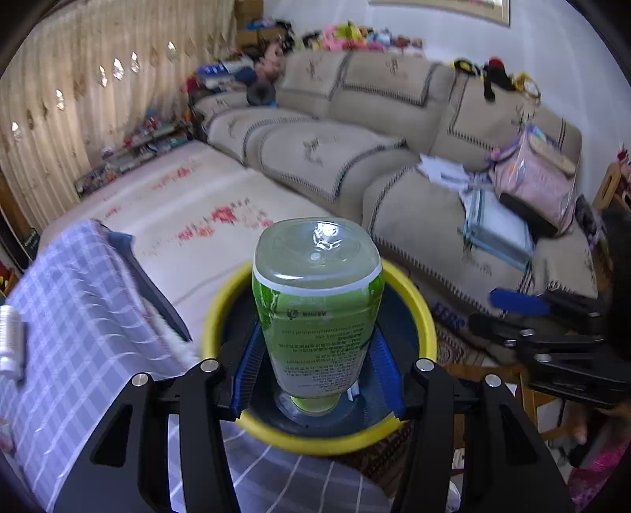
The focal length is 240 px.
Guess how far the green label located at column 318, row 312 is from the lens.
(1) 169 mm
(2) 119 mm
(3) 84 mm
3
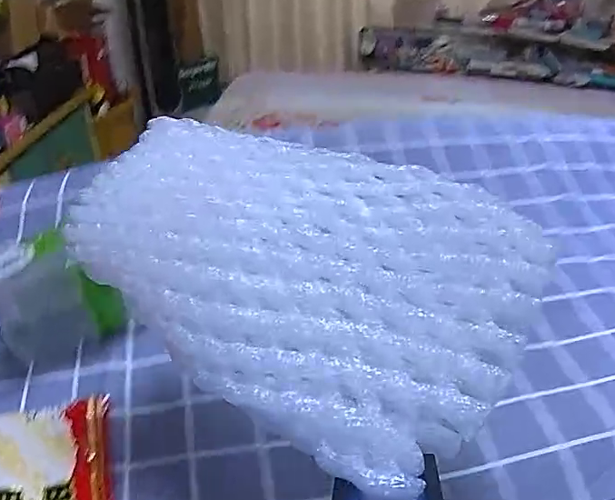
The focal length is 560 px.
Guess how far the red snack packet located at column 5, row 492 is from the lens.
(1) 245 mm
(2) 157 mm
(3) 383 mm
2
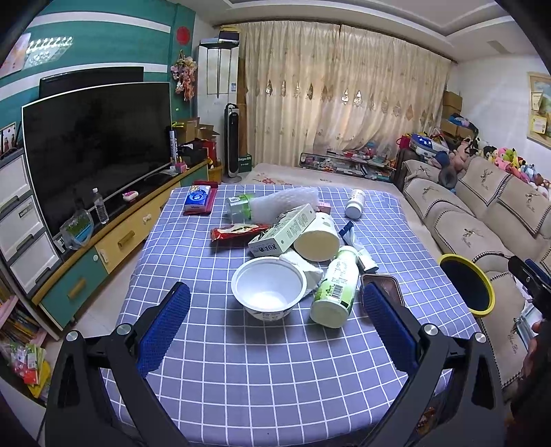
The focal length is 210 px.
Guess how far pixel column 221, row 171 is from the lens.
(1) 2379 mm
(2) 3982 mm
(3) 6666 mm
1
